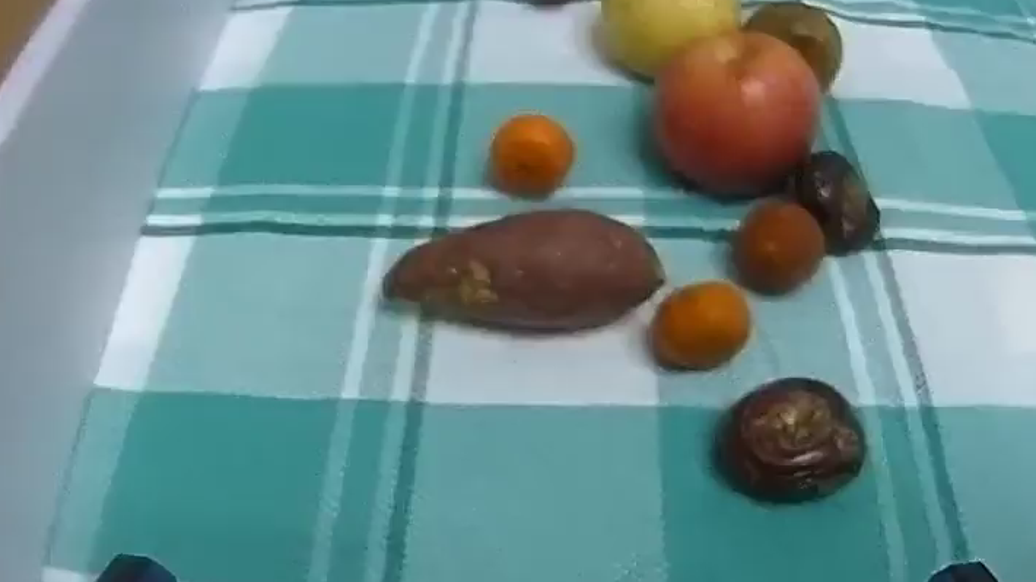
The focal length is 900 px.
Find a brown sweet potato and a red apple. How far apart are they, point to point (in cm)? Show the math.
Brown sweet potato: pixel (550, 270), depth ≈ 29.1 cm
Red apple: pixel (737, 105), depth ≈ 32.4 cm
Gap in the image plane ≈ 9.4 cm
Depth gap = 32.4 - 29.1 = 3.3 cm
Straight-line distance = √(gap in the image plane² + depth gap²) = √(9.4² + 3.3²) = 10.0 cm
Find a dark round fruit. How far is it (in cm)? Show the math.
Position in the image: (793, 441)
Edge pixels: (770, 384), (808, 499)
Apparent span = √((808 - 770)² + (499 - 384)²) = 121 px
Actual span ≈ 3.7 cm
Depth = focal length × actual span / apparent span = 900 × 3.7 / 121 = 27.5 cm
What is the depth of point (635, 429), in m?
0.286
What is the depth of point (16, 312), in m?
0.243
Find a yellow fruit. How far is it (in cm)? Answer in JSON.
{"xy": [664, 0], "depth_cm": 37.7}
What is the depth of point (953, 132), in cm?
38.9
